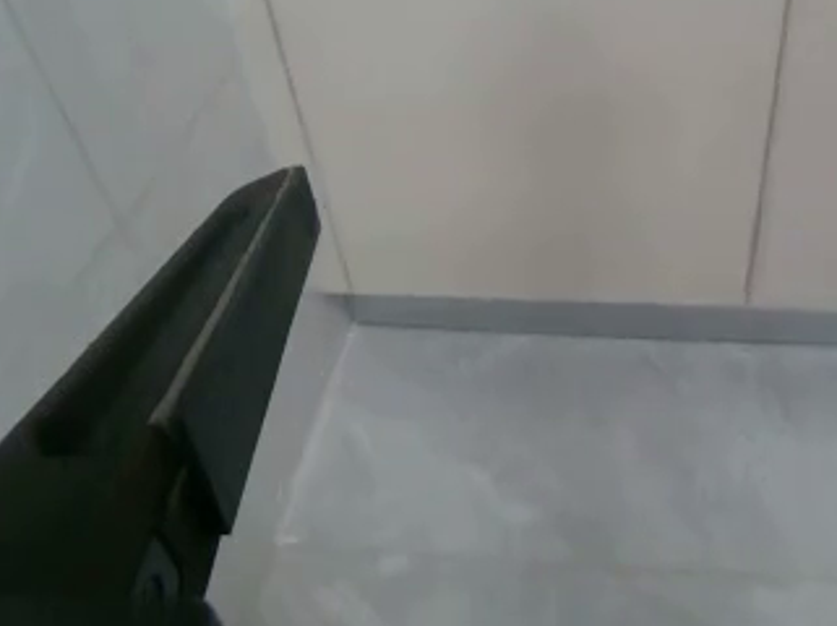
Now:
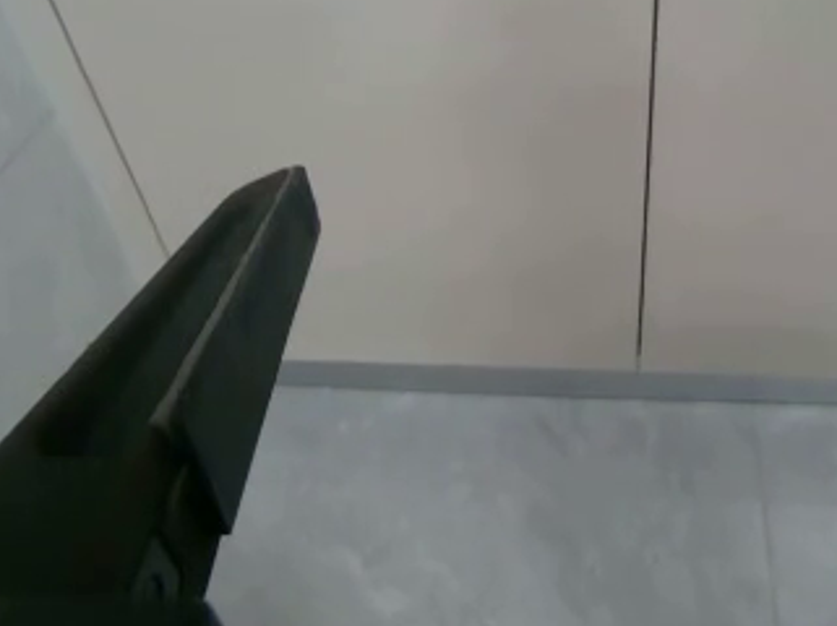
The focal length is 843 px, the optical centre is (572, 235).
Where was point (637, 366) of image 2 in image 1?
[747, 302]
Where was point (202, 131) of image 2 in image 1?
[371, 71]
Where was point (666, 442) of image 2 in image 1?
[766, 380]
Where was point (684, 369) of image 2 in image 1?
[790, 305]
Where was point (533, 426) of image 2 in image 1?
[640, 365]
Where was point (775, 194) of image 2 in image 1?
out of view
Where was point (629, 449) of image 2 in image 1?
[732, 386]
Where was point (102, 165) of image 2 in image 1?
[276, 105]
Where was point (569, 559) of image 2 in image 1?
[682, 481]
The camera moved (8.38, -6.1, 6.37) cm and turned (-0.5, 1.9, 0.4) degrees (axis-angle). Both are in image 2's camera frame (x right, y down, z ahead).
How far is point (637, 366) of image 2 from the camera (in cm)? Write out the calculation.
Same point in image 1: (747, 302)
Lens distortion: small
Without the rotation = (747, 302) rotated by (0.5, -1.9, -0.4) degrees = (718, 293)
Disparity in x = 718 - 637 = 81 px
Pixels from centre = 718 - 572 = 146 px
Depth = (focal length × move right - pixels from centre × move ahead) / disparity = (843 × 8.38 - 146 × 6.37) / 81 = (7064.34 - 930.02) / 81 = 6134.32 / 81 = 75.7 cm
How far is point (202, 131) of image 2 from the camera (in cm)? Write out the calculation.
Same point in image 1: (371, 71)
Lens distortion: small
Without the rotation = (371, 71) rotated by (0.5, -1.9, -0.4) degrees = (340, 63)
Disparity in x = 340 - 202 = 138 px
Pixels from centre = 340 - 572 = -232 px
Depth = (focal length × move right - pixels from centre × move ahead) / disparity = (843 × 8.38 - (-232) × 6.37) / 138 = (7064.34 - (-1477.84)) / 138 = 8542.18 / 138 = 61.9 cm
